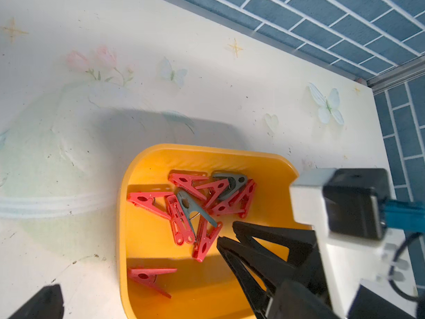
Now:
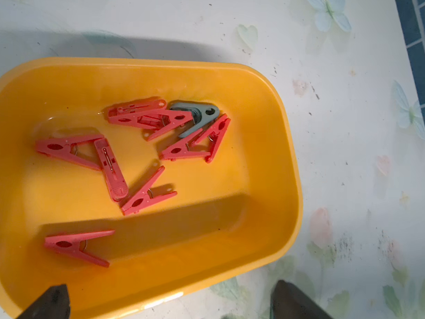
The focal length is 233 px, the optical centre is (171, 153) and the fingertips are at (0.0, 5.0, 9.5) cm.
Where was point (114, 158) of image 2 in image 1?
[182, 211]
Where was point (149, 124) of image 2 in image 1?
[199, 185]
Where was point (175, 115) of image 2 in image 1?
[218, 182]
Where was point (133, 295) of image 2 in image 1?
out of view
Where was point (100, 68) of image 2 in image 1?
[186, 151]
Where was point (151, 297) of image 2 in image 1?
out of view
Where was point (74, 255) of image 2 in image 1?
[149, 286]
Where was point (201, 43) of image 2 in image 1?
[239, 125]
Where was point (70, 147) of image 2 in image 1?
[152, 200]
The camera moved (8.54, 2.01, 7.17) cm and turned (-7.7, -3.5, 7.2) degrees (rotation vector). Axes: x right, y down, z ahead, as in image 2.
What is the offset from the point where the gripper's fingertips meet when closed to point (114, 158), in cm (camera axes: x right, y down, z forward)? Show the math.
In image 1: (182, 211)
Lens distortion: small
With the camera's turn undone = (182, 211) rotated by (7.7, 3.5, -7.2) degrees = (201, 176)
Parallax in x = 201 - 114 = 87 px
Pixels from centre = 201 - 171 = 30 px
Depth = (focal length * move right - pixels from centre * move ahead) / parallax = (233 * 8.54 - 30 * 7.17) / 87 = (1989.82 - 215.1) / 87 = 1774.72 / 87 = 20.4 cm
Right of the camera = (x - centre x) * depth / focal length = (114 - 171) * 20.4 / 233 = -5.0 cm
Down from the camera = (y - centre y) * depth / focal length = (158 - 153) * 20.4 / 233 = 0.4 cm
Offset = (right, down, depth) - fingertips = (-5.0, 0.4, 20.4) - (0.0, 5.0, 9.5) = (-5.0, -4.6, 10.9) cm
Between the fingers? no
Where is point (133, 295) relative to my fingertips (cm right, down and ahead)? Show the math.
In image 1: out of view, so can't triangulate
Depth by eye: about 16.9 cm
Right of the camera: about -2.7 cm
Down from the camera: about 9.6 cm
Offset = (right, down, depth) - fingertips = (-2.7, 9.6, 16.9) - (0.0, 5.0, 9.5) = (-2.7, 4.6, 7.4) cm
Between the fingers? no
